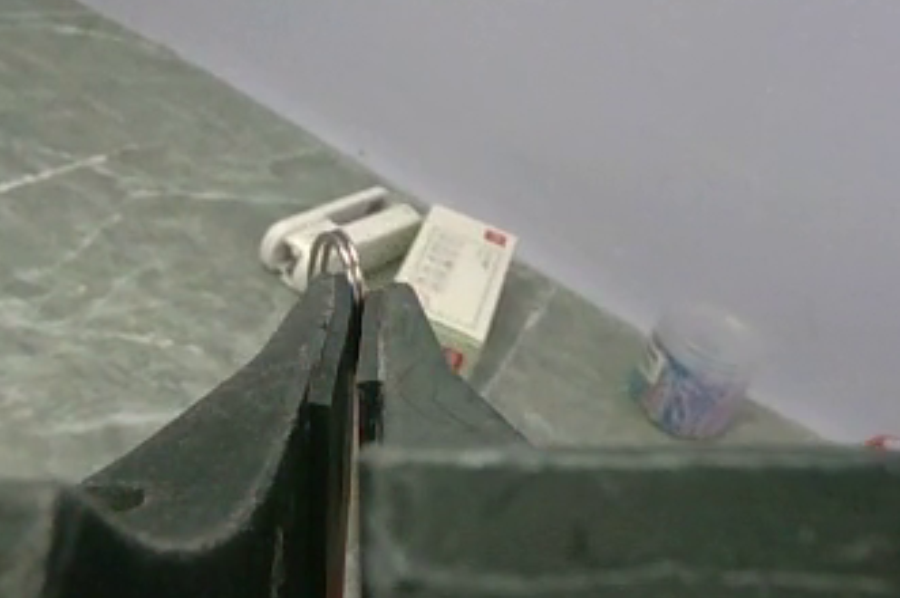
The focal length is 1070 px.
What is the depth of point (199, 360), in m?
0.521
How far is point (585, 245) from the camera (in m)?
0.702
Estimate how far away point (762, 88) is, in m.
0.614
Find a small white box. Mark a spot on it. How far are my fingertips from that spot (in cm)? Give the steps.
Where the fingertips would meet: pixel (384, 292), depth: about 14.9 cm
Small white box: pixel (455, 267), depth: about 59.2 cm
Forward = object depth - fingertip depth = 59.2 - 14.9 = 44.3 cm
Right of the fingertips: about 3.0 cm
Down from the fingertips: about 3.6 cm
Total distance = sqrt(forward^2 + right^2 + down^2) = sqrt(44.3^2 + 3.0^2 + 3.6^2) = 44.5 cm
